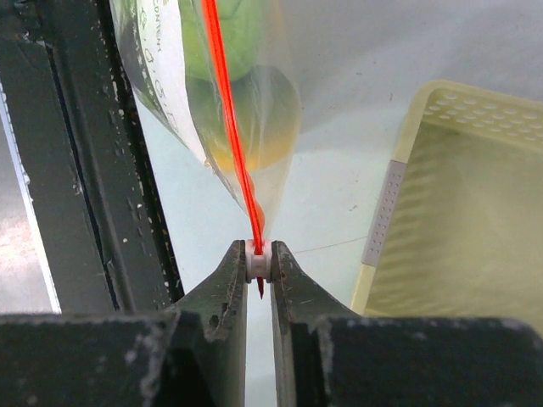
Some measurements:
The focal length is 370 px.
Q: Distance of the small white slider at (x=257, y=261) from the lens?
A: about 12.7 cm
Q: So which is further, point (x=118, y=351) or point (x=220, y=294)?
A: point (x=220, y=294)
Q: Along the optical axis, what's the offset from point (x=212, y=301) to point (x=107, y=287)?
A: about 28.0 cm
Q: How far does point (x=240, y=235) lie from the point of view of this shot?
A: about 36.1 cm
Q: distance from camera to point (x=389, y=106)?
A: about 34.8 cm
Q: Quick one: depth of point (x=531, y=89)?
A: about 34.0 cm
